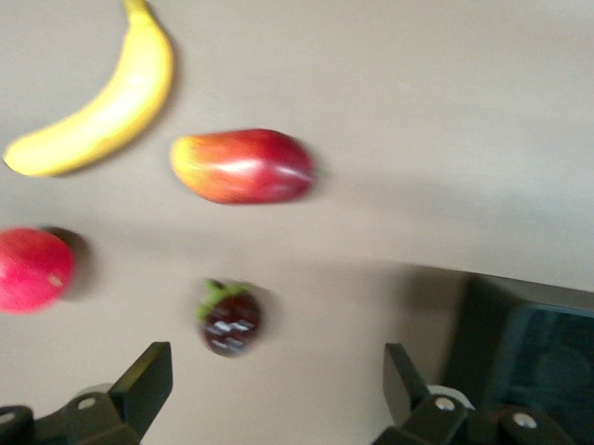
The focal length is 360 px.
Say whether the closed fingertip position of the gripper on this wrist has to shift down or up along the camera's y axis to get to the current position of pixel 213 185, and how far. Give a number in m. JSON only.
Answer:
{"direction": "up", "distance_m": 0.095}

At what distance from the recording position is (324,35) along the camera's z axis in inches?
12.48

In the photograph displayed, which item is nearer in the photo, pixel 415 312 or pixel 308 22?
pixel 308 22

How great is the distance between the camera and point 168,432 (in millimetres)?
392

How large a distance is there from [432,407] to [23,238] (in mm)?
350

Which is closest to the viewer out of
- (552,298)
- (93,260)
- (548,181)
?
(552,298)

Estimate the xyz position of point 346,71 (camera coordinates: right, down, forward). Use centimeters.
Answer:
(4.2, -13.9, 32.2)

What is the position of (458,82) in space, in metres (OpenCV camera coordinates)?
(0.143, -0.129, 0.321)

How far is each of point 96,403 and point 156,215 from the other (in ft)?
0.873

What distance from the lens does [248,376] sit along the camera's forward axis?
1.239 feet

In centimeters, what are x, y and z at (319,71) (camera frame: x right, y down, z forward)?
(1.8, -13.9, 32.2)

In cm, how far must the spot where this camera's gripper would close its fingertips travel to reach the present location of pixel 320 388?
24.2

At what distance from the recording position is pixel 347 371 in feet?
1.226

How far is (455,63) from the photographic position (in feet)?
1.044

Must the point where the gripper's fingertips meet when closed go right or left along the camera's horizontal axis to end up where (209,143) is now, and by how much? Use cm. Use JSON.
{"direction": "left", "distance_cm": 6.3}

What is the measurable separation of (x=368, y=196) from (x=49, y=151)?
283 millimetres

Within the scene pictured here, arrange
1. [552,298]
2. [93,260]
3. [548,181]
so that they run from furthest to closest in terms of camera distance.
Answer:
[93,260] > [548,181] > [552,298]

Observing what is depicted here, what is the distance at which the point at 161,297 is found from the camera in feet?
1.195

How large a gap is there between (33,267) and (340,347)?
0.949ft

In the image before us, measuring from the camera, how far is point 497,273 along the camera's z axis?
1.155 feet

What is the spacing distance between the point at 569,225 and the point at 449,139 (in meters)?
0.145

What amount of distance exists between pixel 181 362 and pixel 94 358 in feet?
0.308

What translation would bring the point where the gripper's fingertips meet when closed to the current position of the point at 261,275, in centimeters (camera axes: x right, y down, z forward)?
(-2.8, -1.3, 19.3)

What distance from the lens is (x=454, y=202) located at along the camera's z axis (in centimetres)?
34.0

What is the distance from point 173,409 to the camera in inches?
15.24

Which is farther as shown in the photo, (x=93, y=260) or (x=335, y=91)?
(x=93, y=260)

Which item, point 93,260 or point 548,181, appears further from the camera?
point 93,260
